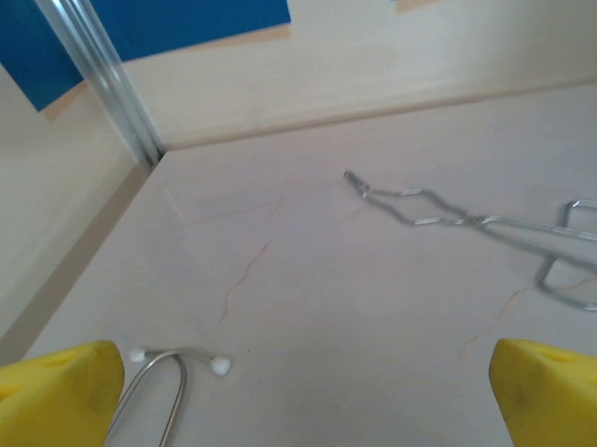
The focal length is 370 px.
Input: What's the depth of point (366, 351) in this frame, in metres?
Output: It's 0.250 metres away.
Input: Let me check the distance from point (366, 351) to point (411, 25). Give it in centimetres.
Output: Approximately 39.7 centimetres.
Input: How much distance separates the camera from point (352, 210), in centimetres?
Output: 36.1 centimetres or so.
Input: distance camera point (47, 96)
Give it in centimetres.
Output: It's 43.4 centimetres away.
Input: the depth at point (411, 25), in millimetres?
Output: 448 millimetres.
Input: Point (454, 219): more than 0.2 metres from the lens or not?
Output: Yes
